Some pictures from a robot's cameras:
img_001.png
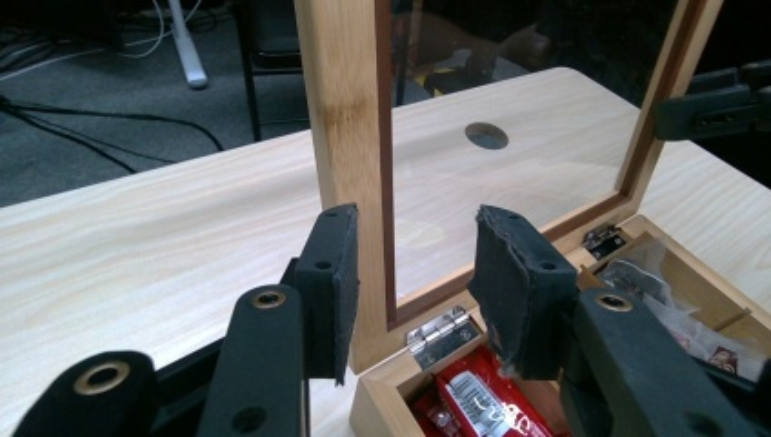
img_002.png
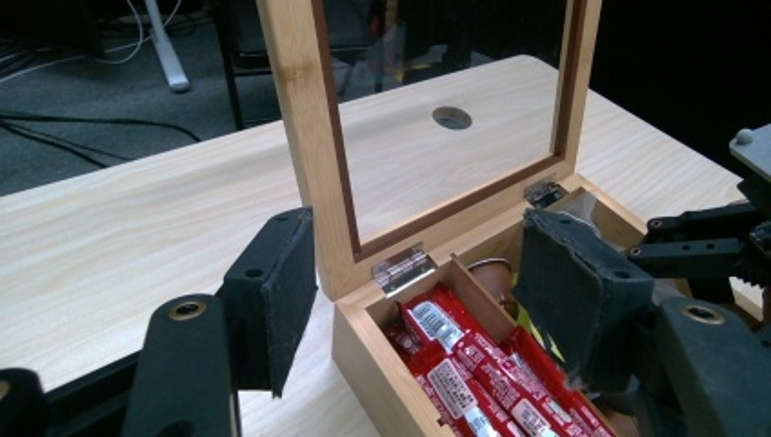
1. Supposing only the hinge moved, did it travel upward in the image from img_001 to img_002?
yes
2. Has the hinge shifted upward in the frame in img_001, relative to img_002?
no
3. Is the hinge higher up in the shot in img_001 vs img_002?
no
